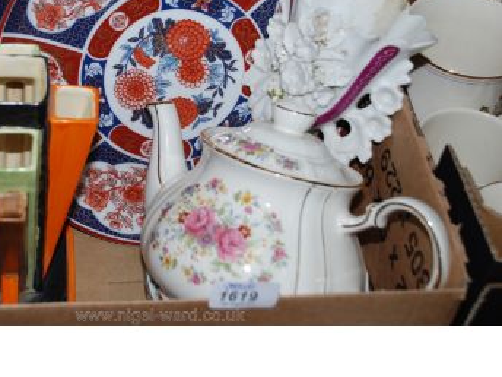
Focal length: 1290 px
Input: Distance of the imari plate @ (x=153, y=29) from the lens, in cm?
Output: 109.0 cm
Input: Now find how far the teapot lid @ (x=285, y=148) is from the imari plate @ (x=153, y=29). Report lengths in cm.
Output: 18.3 cm
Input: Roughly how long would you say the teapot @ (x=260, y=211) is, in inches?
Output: 8.9 in
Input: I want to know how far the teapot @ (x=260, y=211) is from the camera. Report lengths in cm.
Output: 94.8 cm
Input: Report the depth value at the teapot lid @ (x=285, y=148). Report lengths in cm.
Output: 97.0 cm
